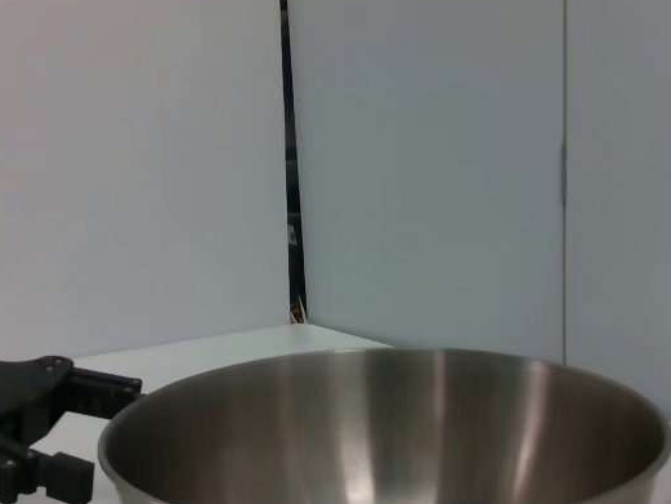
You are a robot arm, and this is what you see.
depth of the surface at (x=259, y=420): 0.419 meters
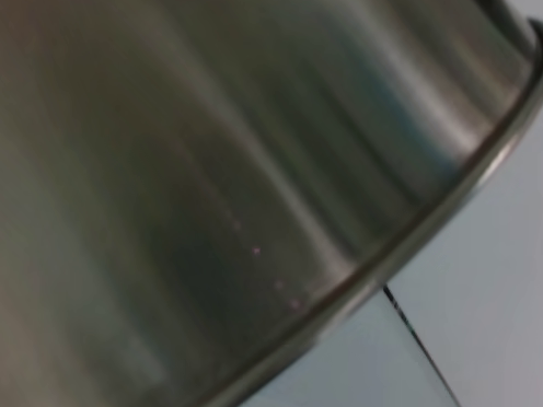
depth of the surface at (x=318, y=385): 0.704 meters
